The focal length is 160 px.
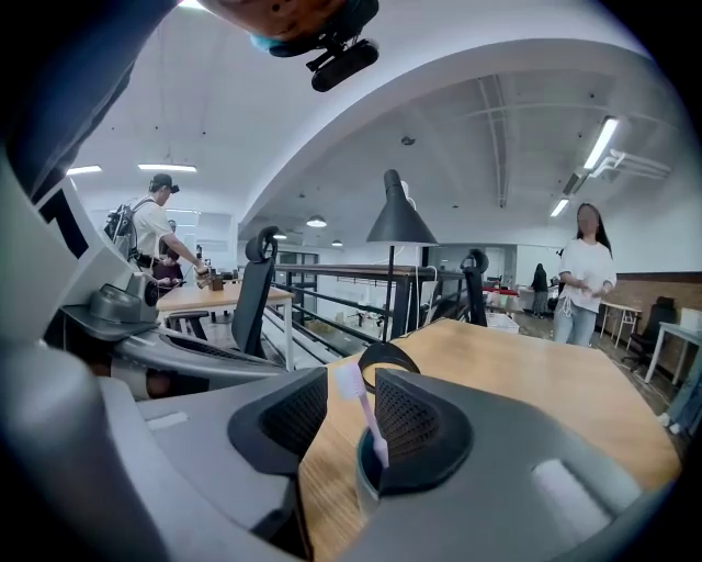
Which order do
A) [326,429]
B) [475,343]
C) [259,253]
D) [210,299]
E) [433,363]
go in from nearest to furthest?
1. [326,429]
2. [433,363]
3. [475,343]
4. [259,253]
5. [210,299]

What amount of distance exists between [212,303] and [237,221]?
152.37 inches

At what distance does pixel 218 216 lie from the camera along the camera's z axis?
3.435 meters

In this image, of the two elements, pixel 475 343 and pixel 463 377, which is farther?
pixel 475 343

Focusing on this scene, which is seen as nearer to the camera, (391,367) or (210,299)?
(391,367)

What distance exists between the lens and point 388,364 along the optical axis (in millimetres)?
378

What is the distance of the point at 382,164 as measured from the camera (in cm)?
306.0

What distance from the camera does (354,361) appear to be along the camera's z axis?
39.2cm

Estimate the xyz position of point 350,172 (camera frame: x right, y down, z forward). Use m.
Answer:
(-0.007, -2.575, 3.417)

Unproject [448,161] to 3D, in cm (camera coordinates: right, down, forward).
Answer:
(204.6, -256.8, 271.9)

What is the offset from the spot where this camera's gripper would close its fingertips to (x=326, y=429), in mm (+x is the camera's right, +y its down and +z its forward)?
(-30, 166, 93)

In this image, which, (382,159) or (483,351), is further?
(382,159)

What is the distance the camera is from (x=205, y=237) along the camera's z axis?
3.299 meters

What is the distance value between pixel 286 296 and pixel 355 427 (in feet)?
3.907

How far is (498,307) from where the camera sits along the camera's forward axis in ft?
3.857

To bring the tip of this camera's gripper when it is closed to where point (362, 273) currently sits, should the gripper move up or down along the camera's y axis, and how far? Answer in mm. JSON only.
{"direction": "up", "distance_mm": 108}

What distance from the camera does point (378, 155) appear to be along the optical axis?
2.794m

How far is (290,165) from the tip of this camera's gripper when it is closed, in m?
2.153

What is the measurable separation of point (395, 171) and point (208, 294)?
149.2cm

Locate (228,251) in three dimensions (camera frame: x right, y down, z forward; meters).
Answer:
(-3.203, -0.841, 3.734)

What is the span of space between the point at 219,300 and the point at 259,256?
0.586 m

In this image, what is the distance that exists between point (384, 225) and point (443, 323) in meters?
0.631

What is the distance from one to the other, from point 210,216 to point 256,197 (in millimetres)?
2015

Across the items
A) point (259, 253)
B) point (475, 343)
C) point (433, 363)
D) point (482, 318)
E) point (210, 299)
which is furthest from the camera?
point (210, 299)

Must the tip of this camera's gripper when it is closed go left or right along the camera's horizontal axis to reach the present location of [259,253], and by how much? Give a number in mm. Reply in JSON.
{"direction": "left", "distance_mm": 391}

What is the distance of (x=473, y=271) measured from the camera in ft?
2.888

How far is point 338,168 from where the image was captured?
3241 millimetres
